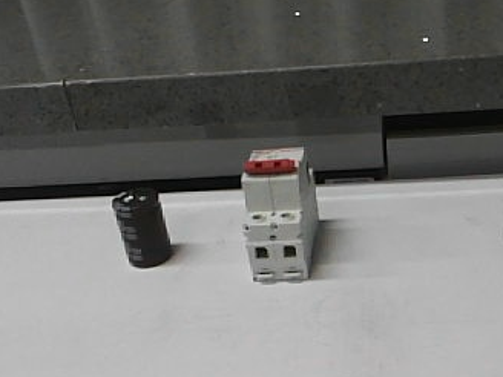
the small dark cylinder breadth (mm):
27
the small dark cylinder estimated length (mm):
51
